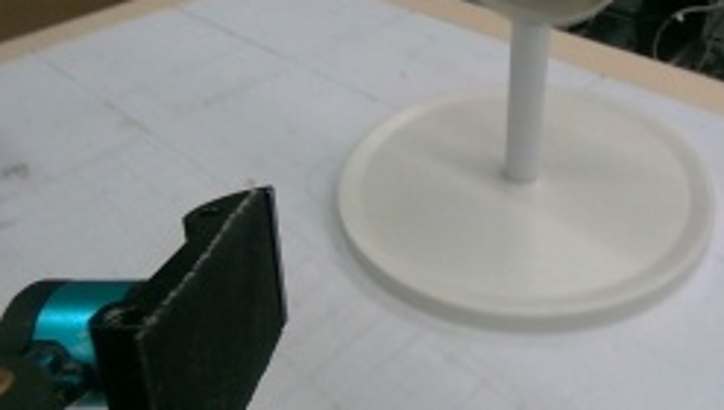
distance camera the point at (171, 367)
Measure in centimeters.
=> 7.2cm.
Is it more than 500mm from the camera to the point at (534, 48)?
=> No.
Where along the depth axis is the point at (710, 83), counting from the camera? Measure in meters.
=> 0.455m.
